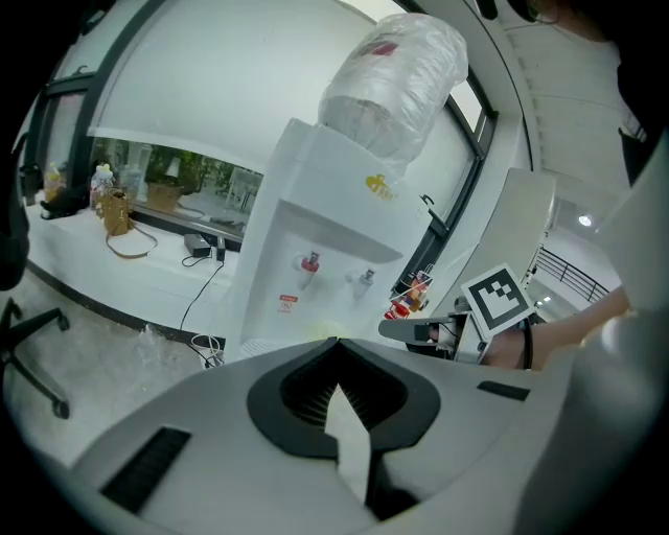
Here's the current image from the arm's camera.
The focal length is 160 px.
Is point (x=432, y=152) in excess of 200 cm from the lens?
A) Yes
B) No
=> B) No
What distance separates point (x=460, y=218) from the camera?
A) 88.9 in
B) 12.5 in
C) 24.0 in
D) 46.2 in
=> D) 46.2 in
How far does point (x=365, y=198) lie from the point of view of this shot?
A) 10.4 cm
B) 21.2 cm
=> B) 21.2 cm
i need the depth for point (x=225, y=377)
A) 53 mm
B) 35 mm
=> A) 53 mm
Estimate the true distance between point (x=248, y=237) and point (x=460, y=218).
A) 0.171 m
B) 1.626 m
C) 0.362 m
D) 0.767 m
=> B) 1.626 m
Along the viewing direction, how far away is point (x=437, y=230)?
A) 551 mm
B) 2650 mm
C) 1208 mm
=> C) 1208 mm
